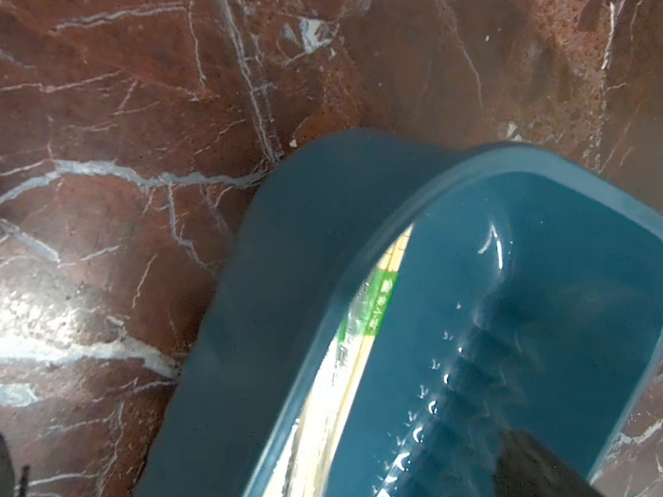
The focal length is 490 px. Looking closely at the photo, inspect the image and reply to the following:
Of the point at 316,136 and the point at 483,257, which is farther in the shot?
the point at 483,257

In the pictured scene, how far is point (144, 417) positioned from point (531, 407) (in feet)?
0.549

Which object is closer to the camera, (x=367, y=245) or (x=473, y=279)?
(x=367, y=245)

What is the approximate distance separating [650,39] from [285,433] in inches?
9.64

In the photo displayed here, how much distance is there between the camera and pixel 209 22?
0.415 feet

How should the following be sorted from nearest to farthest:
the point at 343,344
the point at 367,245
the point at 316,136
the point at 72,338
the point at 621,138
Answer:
the point at 367,245 → the point at 72,338 → the point at 316,136 → the point at 343,344 → the point at 621,138

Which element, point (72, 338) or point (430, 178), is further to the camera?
point (72, 338)

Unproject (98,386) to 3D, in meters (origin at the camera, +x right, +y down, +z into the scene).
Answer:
(-0.075, 0.041, 0.154)

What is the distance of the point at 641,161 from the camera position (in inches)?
11.40

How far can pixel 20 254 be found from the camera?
0.123m

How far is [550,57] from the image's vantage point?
0.213m

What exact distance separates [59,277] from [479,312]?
0.186 metres

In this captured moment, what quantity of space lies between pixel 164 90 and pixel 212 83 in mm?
14

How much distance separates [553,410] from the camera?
0.238 metres

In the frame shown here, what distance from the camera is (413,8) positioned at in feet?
0.538

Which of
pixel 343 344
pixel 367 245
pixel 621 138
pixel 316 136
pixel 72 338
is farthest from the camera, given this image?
pixel 621 138

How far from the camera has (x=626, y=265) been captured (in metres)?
0.203

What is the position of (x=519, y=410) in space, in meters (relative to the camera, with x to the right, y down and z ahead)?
(0.080, 0.065, 0.245)

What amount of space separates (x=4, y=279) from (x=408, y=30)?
0.478ft

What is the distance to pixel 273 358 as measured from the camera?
12.7cm

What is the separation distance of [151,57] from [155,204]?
0.041 metres

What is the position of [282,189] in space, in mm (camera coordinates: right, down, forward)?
(-16, -17, 148)

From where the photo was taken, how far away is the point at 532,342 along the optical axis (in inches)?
9.54
